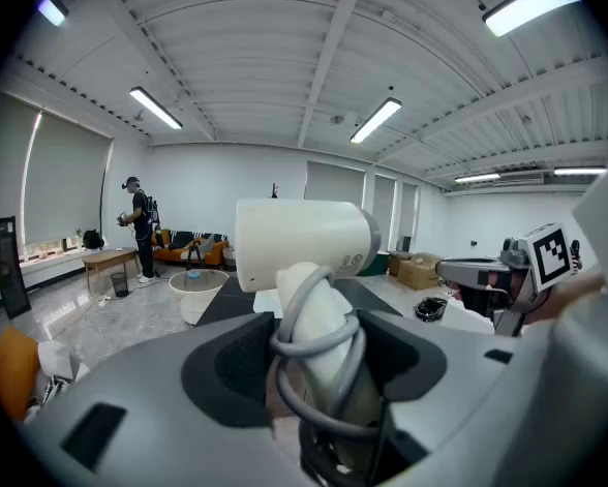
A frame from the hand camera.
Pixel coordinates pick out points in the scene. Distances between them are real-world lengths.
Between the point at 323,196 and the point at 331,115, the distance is 1.72 metres.
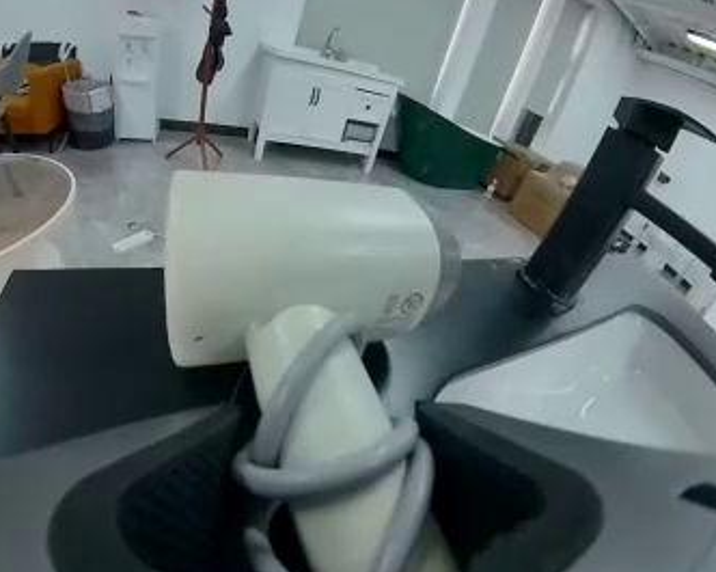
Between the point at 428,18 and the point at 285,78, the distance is 1.56 metres.
